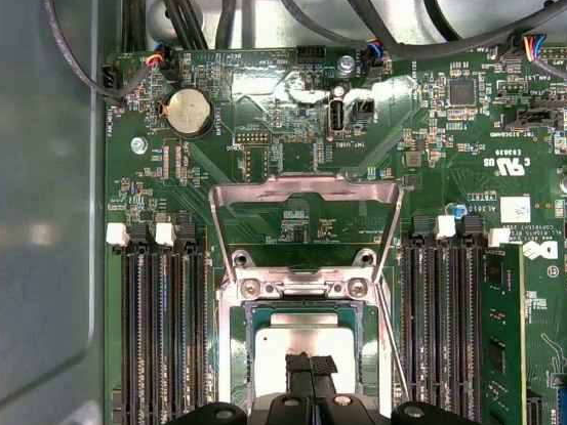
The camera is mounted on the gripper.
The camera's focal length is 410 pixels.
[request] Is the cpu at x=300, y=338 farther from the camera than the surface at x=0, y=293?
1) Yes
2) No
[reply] 1
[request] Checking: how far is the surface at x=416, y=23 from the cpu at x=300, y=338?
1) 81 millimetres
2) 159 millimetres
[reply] 2
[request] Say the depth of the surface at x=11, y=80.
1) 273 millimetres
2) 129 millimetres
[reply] 2
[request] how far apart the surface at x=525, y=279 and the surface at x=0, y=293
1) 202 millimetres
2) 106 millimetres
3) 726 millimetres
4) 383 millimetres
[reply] 1
